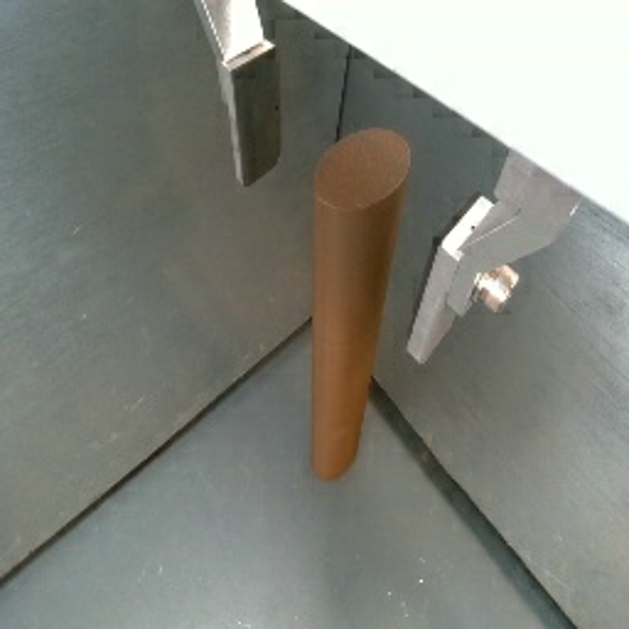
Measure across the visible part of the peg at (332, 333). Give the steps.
Actual span ≈ 13.0 cm
Edges: (312, 448), (369, 132)
Span in pixels = sqrt((369 - 312)^2 + (448 - 132)^2) = 321 px
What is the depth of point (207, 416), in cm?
24.0
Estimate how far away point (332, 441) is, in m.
0.190
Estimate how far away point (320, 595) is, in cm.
19.4
